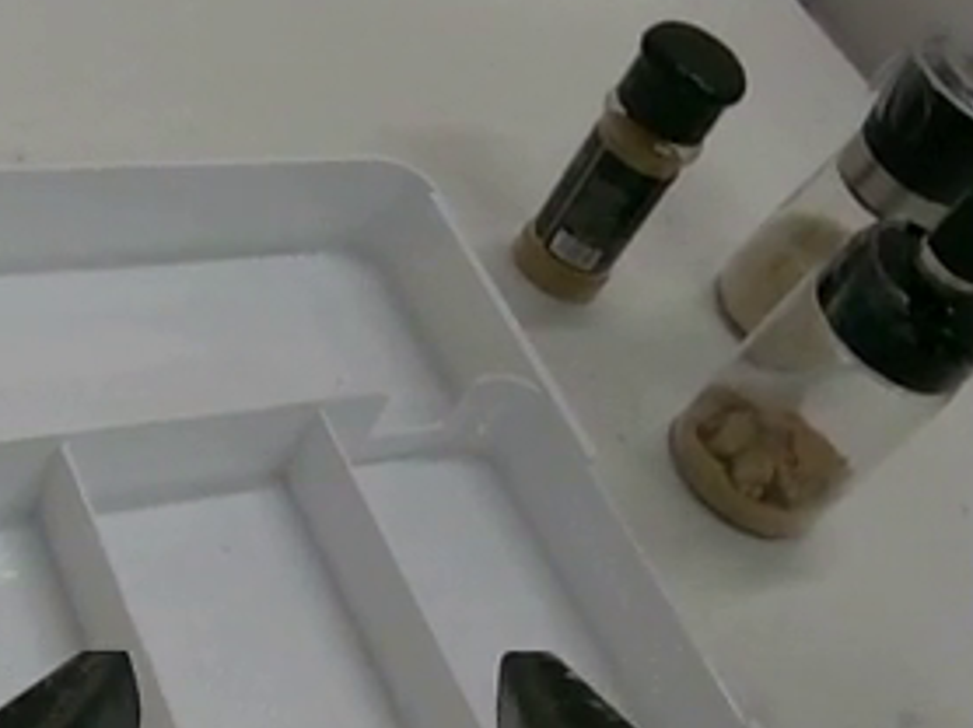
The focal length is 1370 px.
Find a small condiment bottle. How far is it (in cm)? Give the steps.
Location: (673, 92)
Endpoints: (552, 291), (711, 36)
Size in pixels = √((711 - 552)² + (291 - 36)²) = 301 px
Physical size ≈ 10.8 cm
Depth = focal length · physical size / size in pixels = 1370 · 10.8 / 301 = 49.2 cm
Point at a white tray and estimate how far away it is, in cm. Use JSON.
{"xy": [369, 519], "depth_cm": 38.8}
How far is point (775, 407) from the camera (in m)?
0.465
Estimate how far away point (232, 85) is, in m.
0.537
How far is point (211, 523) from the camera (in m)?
0.403
